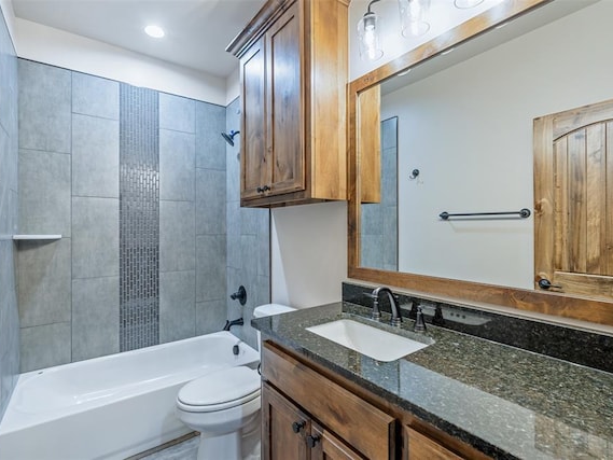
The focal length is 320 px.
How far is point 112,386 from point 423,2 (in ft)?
9.72

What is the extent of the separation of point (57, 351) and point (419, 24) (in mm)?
2892

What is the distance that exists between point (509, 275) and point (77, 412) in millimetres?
2186

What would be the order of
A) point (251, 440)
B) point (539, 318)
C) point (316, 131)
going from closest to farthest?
1. point (539, 318)
2. point (316, 131)
3. point (251, 440)

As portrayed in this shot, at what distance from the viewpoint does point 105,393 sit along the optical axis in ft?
7.31

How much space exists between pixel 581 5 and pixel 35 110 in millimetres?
2866

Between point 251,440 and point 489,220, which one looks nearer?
point 489,220

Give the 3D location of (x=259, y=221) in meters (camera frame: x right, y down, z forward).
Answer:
(-0.37, -0.07, 2.42)

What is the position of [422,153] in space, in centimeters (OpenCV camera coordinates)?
(49, -32, 135)

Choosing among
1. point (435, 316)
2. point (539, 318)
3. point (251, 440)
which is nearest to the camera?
point (539, 318)

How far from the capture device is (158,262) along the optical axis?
2562 mm

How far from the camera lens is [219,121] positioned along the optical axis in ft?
9.46

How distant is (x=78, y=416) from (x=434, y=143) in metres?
2.27

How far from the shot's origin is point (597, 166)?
0.87m

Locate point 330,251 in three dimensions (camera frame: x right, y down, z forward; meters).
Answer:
(0.13, 0.12, 1.75)

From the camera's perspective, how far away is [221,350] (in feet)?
8.99

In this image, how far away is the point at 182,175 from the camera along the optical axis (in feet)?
8.78

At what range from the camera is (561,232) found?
3.09ft

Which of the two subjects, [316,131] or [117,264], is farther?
[117,264]

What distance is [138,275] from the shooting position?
8.10 feet

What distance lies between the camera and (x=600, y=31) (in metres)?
0.89

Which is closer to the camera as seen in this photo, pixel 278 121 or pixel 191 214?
pixel 278 121

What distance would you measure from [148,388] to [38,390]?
0.71m
